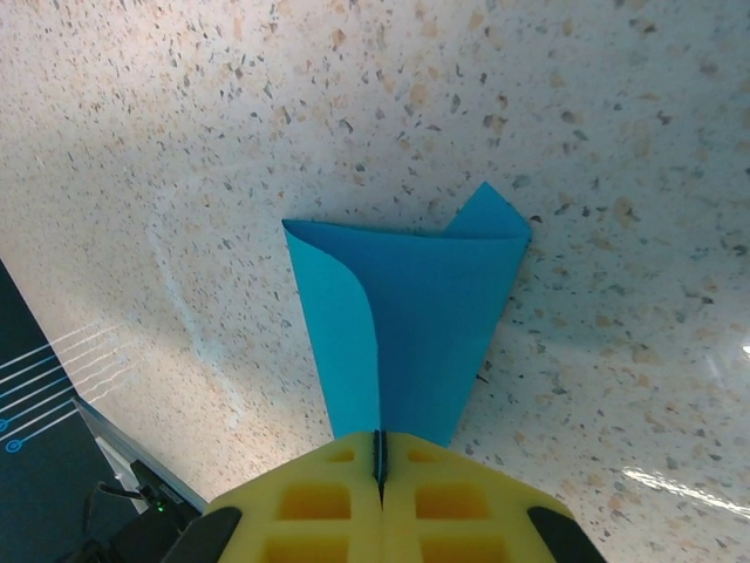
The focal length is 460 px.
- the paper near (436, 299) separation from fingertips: 3 cm
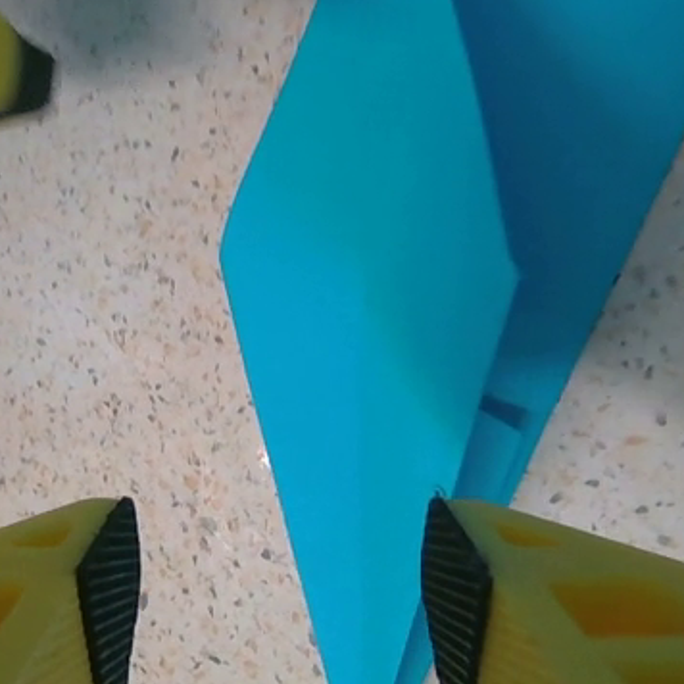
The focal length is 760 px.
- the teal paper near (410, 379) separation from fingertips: 8 cm
